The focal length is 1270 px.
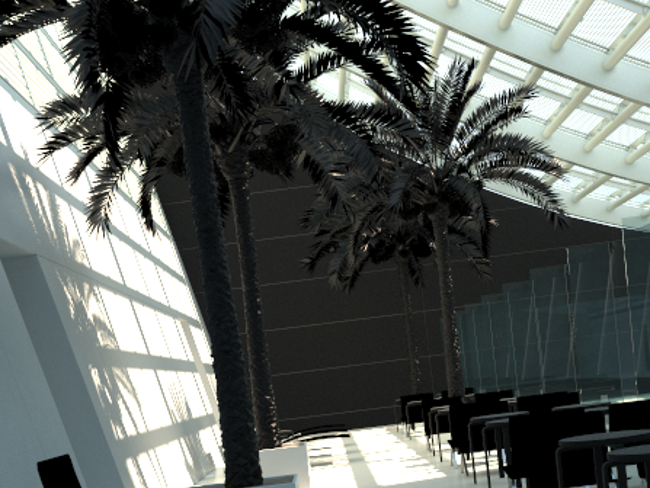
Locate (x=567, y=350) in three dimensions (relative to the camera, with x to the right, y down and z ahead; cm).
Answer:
(351, 153, 1850)

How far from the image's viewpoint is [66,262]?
16.3 metres

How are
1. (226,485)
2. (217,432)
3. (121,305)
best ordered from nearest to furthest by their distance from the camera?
(226,485), (121,305), (217,432)

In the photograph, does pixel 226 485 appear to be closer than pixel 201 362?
Yes

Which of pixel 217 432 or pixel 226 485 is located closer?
pixel 226 485

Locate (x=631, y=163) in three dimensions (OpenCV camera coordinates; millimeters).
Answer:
(6729, -1685, 28978)

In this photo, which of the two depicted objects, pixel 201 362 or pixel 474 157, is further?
pixel 201 362

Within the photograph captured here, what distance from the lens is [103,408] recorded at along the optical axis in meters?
14.9

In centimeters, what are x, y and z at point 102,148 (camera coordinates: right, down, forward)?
(-288, -118, 1714)

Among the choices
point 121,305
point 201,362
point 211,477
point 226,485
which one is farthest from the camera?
point 201,362

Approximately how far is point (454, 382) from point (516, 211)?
12.7 metres

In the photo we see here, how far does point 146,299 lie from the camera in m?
23.5

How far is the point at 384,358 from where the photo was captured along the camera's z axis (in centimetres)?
3517

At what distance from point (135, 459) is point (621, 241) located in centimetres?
644

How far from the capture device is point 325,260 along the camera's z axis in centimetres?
3543

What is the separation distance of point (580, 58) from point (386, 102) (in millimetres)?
3537

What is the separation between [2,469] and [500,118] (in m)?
15.0

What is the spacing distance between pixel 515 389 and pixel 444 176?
4.50m

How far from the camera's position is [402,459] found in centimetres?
2044

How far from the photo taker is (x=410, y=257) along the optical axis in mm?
33830

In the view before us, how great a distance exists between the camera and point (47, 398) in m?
12.2

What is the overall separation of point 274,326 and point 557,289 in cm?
1738

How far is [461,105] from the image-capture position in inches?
912
